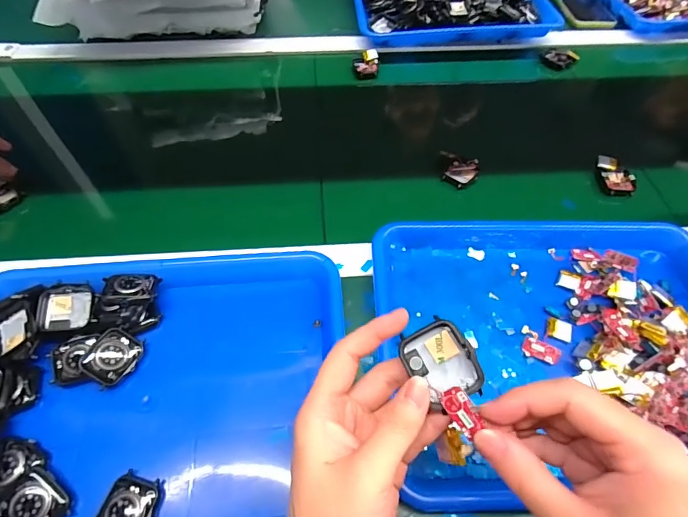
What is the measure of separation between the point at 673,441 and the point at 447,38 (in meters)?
0.633

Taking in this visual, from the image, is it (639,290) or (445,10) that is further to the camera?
(445,10)

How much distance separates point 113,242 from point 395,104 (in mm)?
864

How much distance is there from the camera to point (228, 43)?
2.171ft

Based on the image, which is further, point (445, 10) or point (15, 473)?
point (445, 10)

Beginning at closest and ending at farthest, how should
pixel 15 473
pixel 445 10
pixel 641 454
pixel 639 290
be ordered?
pixel 641 454 → pixel 15 473 → pixel 639 290 → pixel 445 10

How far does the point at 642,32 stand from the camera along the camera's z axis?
684mm

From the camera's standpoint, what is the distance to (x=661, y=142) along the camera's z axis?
1.171 meters

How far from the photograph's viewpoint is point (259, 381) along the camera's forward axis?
1.144ft

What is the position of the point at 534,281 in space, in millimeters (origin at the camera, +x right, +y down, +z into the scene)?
(192, 23, 398)

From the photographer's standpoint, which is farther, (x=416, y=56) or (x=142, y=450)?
(x=416, y=56)

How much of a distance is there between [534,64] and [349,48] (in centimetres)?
30.2

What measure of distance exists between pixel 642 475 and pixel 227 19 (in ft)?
2.439

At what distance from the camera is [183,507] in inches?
11.39

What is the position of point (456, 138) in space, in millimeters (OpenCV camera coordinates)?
(349, -370, 1217)

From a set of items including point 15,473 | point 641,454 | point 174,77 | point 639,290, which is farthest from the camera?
point 174,77

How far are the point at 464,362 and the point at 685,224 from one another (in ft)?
1.371

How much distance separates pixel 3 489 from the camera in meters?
0.281

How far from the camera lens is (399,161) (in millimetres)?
1249

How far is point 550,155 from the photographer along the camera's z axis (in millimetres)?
1484

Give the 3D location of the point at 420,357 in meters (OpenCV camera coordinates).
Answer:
(0.045, 0.057, 0.230)

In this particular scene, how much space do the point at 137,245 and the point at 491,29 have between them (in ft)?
2.112

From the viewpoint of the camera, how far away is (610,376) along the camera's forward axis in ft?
1.081
